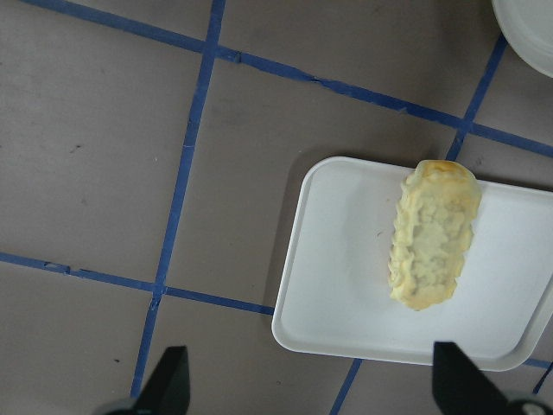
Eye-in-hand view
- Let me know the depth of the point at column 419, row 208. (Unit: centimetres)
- Approximately 34.1 centimetres.
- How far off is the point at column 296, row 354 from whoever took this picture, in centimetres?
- Approximately 44.9 centimetres.
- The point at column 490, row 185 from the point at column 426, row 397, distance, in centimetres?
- Approximately 27.4 centimetres.
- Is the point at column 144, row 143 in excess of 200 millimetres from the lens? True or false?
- True.
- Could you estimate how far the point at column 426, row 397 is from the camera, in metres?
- Approximately 0.486 metres.
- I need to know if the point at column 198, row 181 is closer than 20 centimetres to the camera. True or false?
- False.
